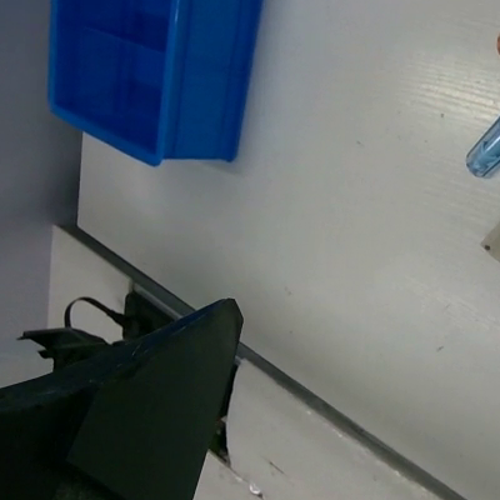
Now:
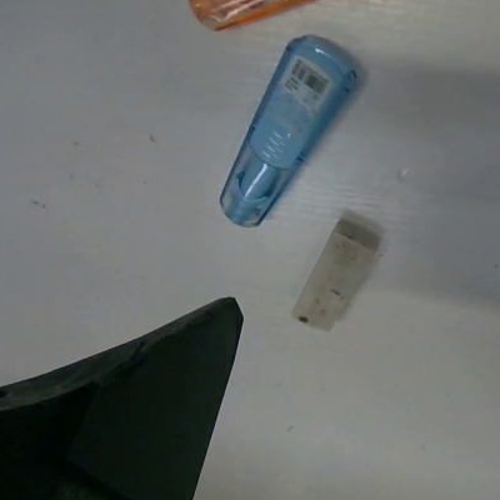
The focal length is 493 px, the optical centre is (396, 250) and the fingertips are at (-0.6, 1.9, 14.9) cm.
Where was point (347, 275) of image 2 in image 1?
out of view
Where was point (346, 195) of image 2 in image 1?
out of view
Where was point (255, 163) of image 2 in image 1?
[498, 133]
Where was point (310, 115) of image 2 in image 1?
out of view
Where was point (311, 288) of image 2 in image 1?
out of view
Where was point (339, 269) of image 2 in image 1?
out of view
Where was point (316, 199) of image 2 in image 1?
out of view
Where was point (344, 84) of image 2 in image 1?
out of view
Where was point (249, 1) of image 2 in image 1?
out of view
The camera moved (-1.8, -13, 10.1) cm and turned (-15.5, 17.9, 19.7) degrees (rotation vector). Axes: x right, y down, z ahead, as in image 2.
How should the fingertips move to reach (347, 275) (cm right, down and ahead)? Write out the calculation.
Match in image 1: out of view, so can't triangulate
Estimated depth ≈ 21.7 cm
Right of the camera = (x - centre x) · depth / focal length = (347 - 396) · 21.7 / 493 = -2.2 cm
Down from the camera = (y - centre y) · depth / focal length = (275 - 250) · 21.7 / 493 = 1.1 cm
Offset = (right, down, depth) - fingertips = (-2.2, 1.1, 21.7) - (-0.6, 1.9, 14.9) = (-1.6, -0.8, 6.8) cm
Between the fingers? no
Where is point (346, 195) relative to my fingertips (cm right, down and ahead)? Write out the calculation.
Match in image 1: out of view, so can't triangulate
Estimated depth ≈ 20.9 cm
Right of the camera = (x - centre x) · depth / focal length = (346 - 396) · 20.9 / 493 = -2.1 cm
Down from the camera = (y - centre y) · depth / focal length = (195 - 250) · 20.9 / 493 = -2.3 cm
Offset = (right, down, depth) - fingertips = (-2.1, -2.3, 20.9) - (-0.6, 1.9, 14.9) = (-1.5, -4.2, 6.0) cm
Between the fingers? no
